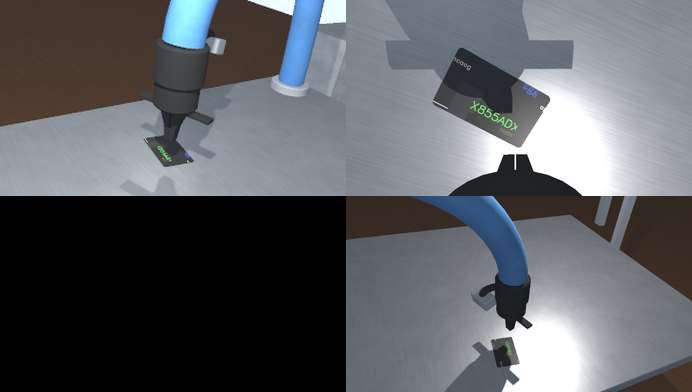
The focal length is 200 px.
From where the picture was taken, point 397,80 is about 0.164 metres away.
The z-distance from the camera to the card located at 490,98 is 0.169 metres.
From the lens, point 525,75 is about 0.166 metres away.
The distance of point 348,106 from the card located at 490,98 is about 0.119 metres.
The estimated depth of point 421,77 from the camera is 0.164 metres.
